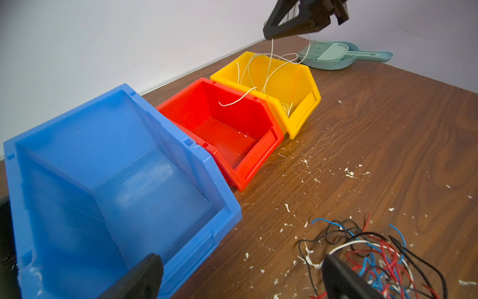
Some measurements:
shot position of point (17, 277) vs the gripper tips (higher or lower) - Lower.
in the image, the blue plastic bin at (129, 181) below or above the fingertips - Above.
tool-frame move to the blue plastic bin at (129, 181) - 18.8 centimetres to the left; 6.9 centimetres down; 18.0 centimetres forward.
